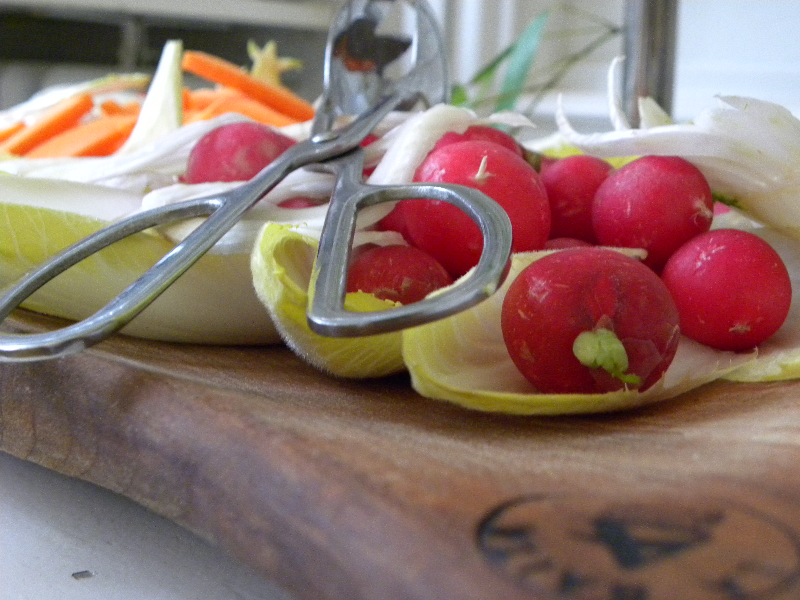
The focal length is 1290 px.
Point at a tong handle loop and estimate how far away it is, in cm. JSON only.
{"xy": [342, 243], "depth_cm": 21.1}
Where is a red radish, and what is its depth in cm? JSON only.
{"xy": [589, 322], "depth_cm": 20.6}
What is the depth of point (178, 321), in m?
0.243
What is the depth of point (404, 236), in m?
0.243
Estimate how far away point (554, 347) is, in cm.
20.7
